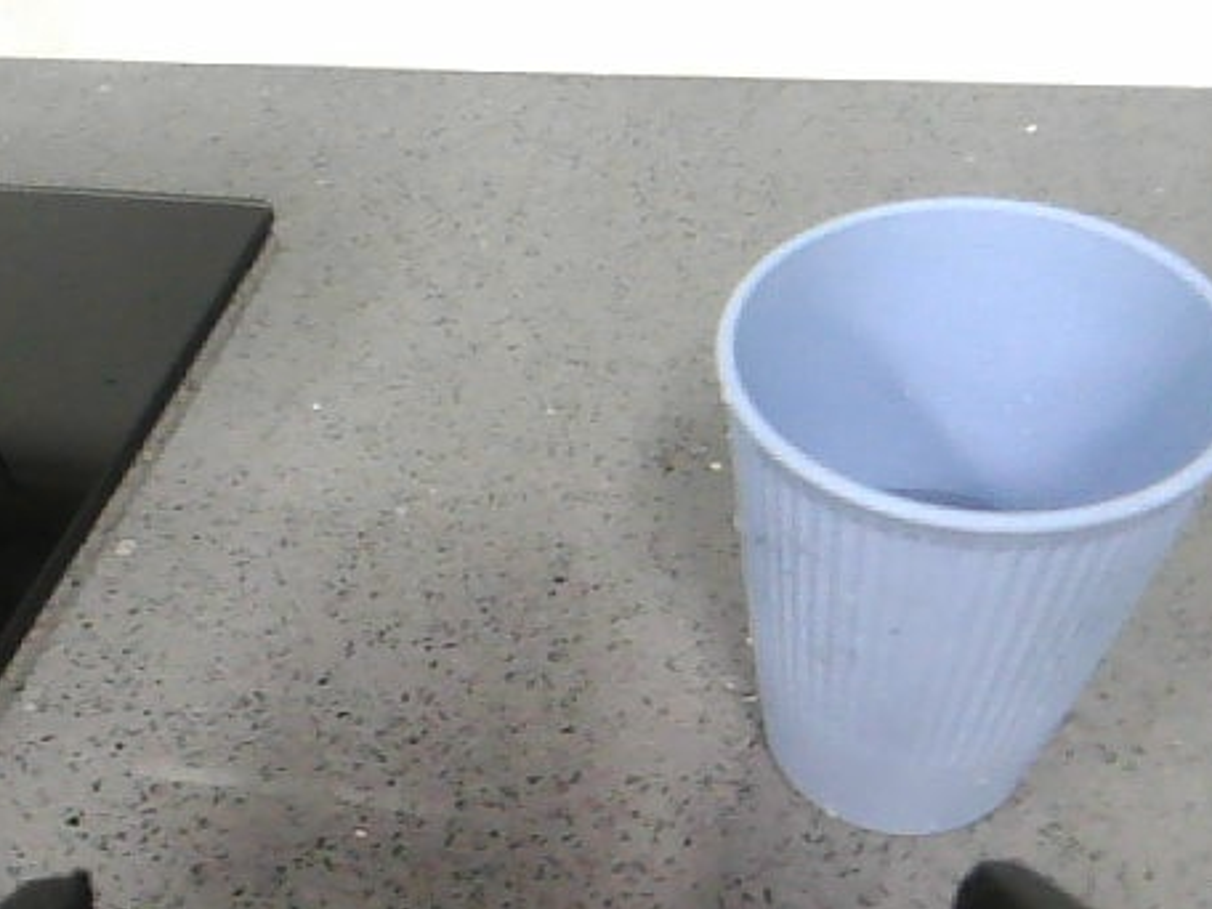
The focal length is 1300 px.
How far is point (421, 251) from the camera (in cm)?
43.0
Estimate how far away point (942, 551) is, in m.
0.191
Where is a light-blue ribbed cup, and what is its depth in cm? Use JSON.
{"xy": [979, 532], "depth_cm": 18.5}
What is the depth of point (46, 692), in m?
0.318
